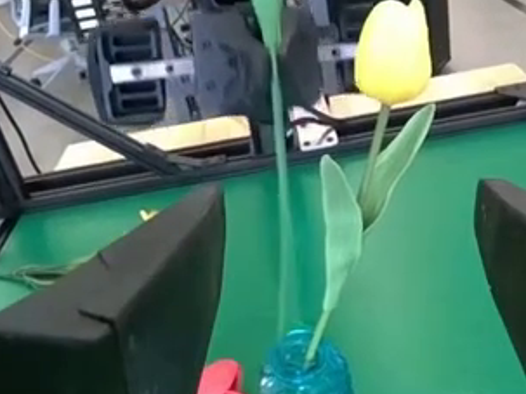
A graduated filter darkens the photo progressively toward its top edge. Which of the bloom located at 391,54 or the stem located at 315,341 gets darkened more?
The bloom.

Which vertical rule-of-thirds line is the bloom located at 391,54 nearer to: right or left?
Right.

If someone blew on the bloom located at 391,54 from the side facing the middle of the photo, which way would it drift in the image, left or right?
Right.

